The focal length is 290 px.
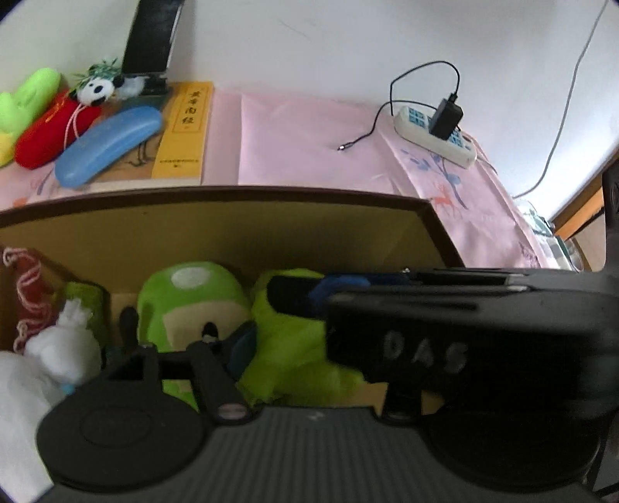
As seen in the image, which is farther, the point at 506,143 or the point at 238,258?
the point at 506,143

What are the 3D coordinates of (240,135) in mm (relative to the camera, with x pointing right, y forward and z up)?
(-102, 345, 160)

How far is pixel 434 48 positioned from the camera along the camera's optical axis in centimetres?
40.6

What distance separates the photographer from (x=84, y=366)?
0.347 feet

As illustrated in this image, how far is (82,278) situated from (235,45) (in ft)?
1.336

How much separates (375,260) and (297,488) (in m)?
0.207

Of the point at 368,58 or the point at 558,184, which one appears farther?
the point at 558,184

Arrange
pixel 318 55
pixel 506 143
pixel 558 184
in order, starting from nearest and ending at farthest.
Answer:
pixel 318 55
pixel 506 143
pixel 558 184

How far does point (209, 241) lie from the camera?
17.2 centimetres

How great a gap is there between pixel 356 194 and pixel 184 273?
116 millimetres

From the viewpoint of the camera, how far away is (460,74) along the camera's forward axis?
1.507 ft

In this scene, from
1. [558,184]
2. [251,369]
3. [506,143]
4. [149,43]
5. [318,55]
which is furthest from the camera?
[558,184]

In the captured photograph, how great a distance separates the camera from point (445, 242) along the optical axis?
0.186 meters

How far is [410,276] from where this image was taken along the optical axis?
145 mm

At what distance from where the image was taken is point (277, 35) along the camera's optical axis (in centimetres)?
35.6

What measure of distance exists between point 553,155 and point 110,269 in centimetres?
116.9

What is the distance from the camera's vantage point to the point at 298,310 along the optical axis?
126mm

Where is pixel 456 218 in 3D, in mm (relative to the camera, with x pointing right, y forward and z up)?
(204, 389, 58)

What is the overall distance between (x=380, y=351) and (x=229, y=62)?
0.490 meters

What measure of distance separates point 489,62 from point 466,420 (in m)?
0.679

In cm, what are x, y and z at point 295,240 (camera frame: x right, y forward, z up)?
(-1.5, 19.5, 1.1)

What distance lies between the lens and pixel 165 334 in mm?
132

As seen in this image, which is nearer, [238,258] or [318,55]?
[238,258]
